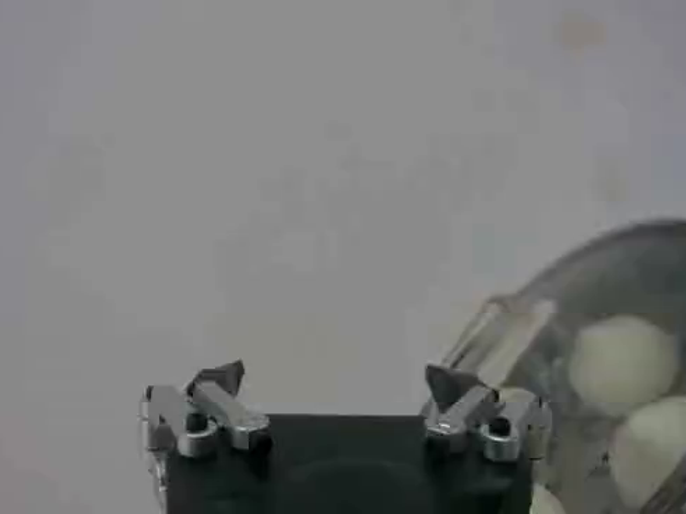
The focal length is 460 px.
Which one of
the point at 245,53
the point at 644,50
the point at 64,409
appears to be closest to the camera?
the point at 64,409

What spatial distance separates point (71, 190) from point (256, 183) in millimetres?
236

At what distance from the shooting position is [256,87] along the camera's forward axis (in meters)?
0.613

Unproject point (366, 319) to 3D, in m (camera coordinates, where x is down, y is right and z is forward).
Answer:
(0.083, 0.031, 0.619)

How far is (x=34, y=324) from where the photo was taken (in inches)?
21.61

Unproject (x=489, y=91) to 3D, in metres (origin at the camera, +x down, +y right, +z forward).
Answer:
(-0.225, 0.198, 0.639)

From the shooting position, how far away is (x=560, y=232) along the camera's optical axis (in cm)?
63.6

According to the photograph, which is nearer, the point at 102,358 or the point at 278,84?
the point at 102,358

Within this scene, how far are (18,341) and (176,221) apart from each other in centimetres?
24.6

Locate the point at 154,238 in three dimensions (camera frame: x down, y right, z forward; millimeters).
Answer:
(-24, -242, 575)

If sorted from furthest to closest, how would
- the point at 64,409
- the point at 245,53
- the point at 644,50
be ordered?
the point at 644,50
the point at 245,53
the point at 64,409

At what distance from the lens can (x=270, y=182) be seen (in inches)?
24.00

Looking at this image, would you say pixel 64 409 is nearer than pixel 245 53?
Yes

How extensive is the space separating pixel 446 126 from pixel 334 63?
0.174 m

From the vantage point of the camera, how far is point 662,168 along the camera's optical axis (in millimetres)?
652

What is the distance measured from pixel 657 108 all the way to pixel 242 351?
25.72 inches

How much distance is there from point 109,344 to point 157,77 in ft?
1.159

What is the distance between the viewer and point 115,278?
56.6cm

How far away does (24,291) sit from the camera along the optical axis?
0.551m

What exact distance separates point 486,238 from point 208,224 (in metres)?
0.370

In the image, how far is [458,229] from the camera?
0.631m

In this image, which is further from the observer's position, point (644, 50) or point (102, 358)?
point (644, 50)

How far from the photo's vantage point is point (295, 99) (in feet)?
2.026
